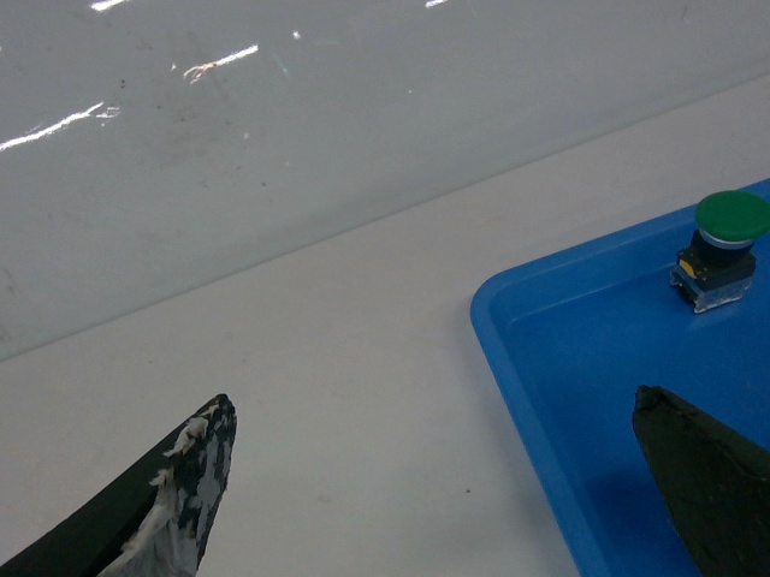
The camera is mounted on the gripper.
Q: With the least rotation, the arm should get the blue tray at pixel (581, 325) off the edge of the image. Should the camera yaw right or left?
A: left
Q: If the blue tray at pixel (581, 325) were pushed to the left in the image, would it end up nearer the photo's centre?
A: yes
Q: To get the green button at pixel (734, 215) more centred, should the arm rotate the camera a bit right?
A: yes
